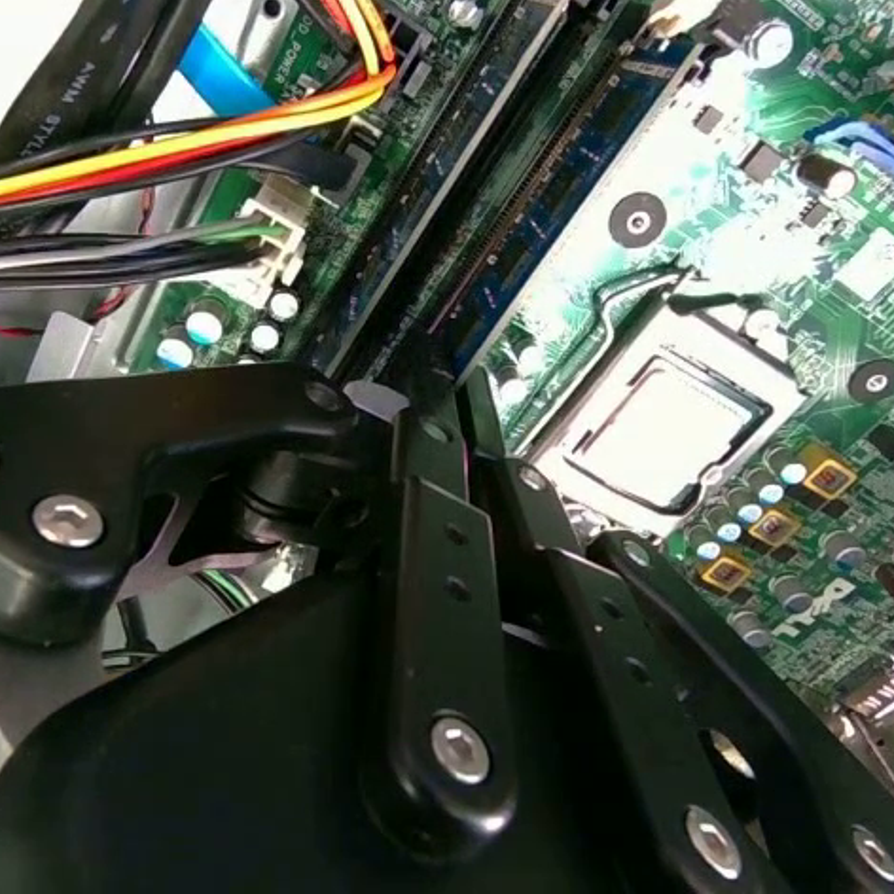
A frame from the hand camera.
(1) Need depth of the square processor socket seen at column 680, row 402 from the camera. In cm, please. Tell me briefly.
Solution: Estimated at 17.6 centimeters.
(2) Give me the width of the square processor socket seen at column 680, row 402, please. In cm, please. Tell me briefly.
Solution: roughly 5.5 centimeters
